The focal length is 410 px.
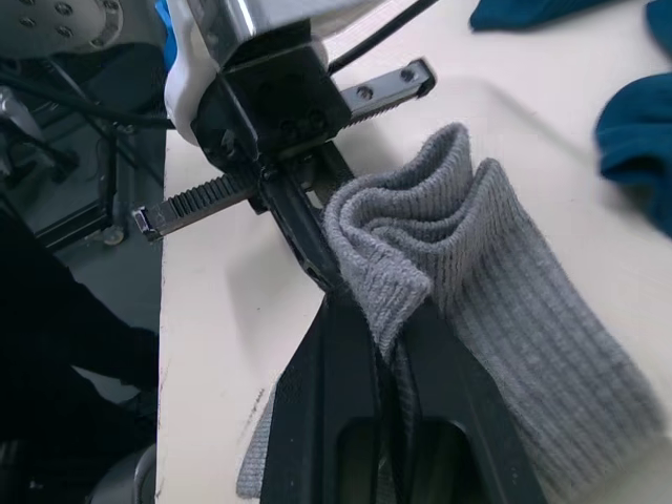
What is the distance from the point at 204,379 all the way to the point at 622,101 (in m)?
0.224

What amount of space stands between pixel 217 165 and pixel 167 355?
98 millimetres

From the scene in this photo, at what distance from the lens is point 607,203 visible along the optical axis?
0.586ft

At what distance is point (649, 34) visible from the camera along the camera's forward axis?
22.9 centimetres

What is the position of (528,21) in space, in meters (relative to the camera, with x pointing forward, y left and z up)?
(0.250, -0.119, 0.140)

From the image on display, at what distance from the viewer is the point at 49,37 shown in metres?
0.187

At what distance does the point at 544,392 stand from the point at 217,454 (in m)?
0.133

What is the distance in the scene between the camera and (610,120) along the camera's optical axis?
17.7 centimetres

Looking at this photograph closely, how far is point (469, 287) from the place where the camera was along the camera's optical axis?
0.327ft

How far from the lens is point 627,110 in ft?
0.575

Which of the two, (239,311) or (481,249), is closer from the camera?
(481,249)

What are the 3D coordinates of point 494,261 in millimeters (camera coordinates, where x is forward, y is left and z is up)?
(99, -38, -3)

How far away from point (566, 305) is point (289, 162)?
9.1 cm

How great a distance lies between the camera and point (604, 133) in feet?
0.560

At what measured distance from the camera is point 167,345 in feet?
0.655

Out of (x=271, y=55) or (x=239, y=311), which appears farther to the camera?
(x=239, y=311)

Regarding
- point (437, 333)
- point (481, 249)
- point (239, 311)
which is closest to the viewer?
point (437, 333)

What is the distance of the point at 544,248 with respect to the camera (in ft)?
0.327

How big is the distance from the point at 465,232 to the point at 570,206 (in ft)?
0.396

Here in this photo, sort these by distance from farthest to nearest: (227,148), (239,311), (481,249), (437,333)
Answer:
(239,311) → (227,148) → (481,249) → (437,333)

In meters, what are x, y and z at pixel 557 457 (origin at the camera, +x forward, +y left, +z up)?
(0.082, -0.045, -0.042)

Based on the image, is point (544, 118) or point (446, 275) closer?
point (446, 275)

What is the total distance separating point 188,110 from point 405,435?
13.0cm
